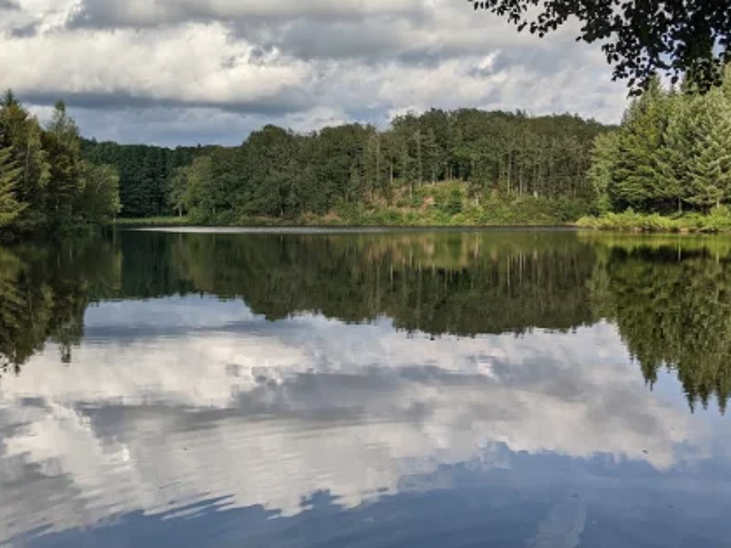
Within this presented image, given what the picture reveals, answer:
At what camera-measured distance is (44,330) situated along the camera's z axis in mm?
21301

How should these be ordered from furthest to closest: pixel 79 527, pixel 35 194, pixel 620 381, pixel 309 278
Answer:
pixel 35 194 > pixel 309 278 > pixel 620 381 > pixel 79 527

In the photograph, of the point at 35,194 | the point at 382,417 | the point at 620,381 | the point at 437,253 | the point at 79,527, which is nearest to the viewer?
the point at 79,527

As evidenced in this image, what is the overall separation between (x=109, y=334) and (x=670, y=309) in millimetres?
15856

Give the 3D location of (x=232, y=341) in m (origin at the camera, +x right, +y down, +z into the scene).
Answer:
(-3.15, 1.59, 20.35)

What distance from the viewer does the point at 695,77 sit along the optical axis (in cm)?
987

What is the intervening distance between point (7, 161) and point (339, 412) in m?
63.6

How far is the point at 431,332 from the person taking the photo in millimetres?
22401

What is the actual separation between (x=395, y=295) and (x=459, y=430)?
63.7 ft

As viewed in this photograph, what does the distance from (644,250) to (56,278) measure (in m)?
38.6

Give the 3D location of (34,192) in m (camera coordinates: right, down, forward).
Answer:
(-29.16, -7.13, 75.05)

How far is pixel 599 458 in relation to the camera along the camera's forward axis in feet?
35.3

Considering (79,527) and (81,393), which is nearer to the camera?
(79,527)

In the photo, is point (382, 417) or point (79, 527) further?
point (382, 417)

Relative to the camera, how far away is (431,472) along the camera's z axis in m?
10.0

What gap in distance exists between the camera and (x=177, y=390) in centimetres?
1467

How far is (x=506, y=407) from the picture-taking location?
13.5 meters

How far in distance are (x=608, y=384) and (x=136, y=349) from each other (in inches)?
397

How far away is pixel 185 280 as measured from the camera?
125 feet

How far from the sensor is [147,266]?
46.3 meters

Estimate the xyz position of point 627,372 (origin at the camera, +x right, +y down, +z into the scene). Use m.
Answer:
(5.01, 1.89, 16.53)

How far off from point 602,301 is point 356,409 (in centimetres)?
1783

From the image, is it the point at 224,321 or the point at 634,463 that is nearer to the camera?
the point at 634,463
